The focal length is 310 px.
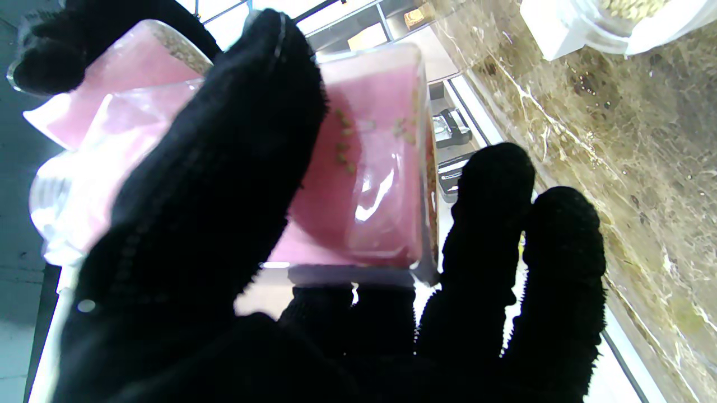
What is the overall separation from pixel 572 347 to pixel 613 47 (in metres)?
0.10

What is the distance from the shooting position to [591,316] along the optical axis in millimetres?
95

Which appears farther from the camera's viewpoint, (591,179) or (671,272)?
(591,179)

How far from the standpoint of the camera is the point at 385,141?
8.5cm

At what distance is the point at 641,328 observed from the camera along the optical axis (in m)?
0.36

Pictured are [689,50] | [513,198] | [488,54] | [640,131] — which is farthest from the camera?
[488,54]

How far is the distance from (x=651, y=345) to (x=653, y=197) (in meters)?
0.22

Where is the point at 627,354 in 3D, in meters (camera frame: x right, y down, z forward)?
(0.348, 0.195, 0.396)

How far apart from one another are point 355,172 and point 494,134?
1.913 ft

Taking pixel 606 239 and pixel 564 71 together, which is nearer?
pixel 564 71

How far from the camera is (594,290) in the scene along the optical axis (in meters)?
0.10

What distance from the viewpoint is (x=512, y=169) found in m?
0.09

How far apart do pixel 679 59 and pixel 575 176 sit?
7.65 inches

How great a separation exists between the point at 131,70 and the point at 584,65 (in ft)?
1.06

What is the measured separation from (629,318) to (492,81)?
1.216ft

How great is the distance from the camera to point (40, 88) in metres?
0.14

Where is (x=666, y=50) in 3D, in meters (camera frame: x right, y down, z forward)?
(0.183, -0.094, 0.179)

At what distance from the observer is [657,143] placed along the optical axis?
0.22 metres

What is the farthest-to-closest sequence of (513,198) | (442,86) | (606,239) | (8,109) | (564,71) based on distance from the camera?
(8,109)
(442,86)
(606,239)
(564,71)
(513,198)

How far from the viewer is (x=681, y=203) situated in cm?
21.9

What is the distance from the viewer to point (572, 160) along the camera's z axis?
342 millimetres

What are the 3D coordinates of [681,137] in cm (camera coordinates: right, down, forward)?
(20.9, -4.5, 19.6)

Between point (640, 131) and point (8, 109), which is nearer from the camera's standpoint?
point (640, 131)
